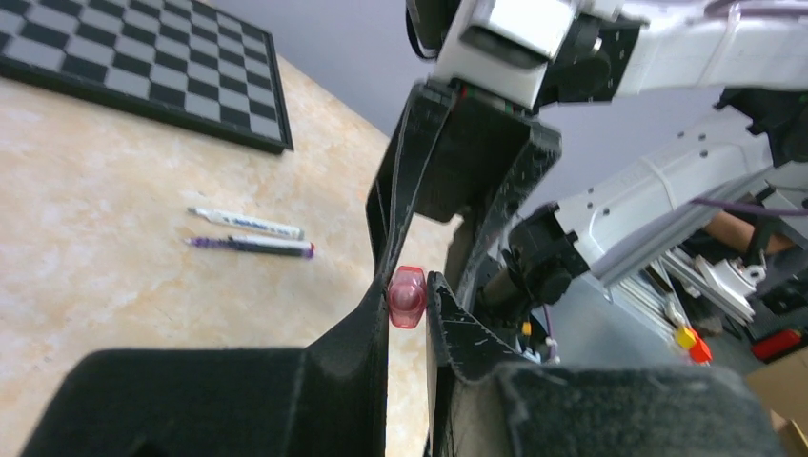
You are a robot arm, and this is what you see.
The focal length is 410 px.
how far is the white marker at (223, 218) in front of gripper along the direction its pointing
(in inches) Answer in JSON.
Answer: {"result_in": 7.0}
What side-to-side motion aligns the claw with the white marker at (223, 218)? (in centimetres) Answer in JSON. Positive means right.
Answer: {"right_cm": -17.9}
